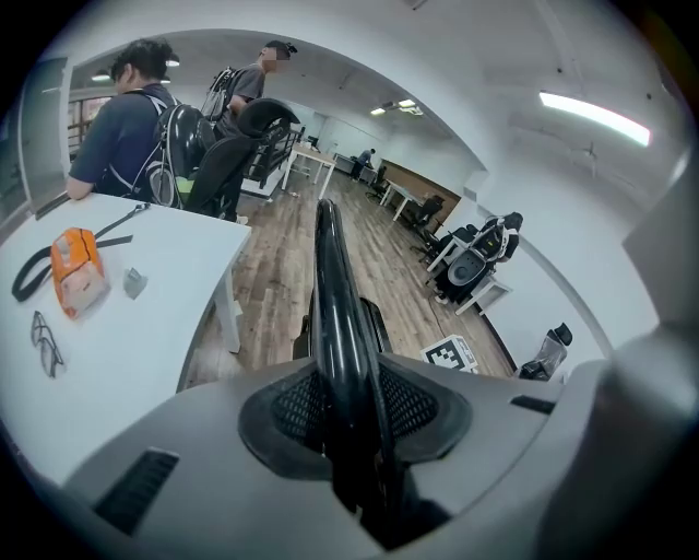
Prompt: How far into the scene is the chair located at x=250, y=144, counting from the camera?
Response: 0.43 m

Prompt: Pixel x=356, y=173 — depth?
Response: 5.61 m

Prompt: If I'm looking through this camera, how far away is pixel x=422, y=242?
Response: 3.89 m

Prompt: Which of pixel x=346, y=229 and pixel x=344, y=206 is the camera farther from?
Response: Pixel x=344, y=206

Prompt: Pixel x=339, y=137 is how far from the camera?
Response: 4.94 m

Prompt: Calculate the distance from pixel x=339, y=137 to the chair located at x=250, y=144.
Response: 6.41 m

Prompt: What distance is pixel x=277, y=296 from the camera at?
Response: 1.15 m

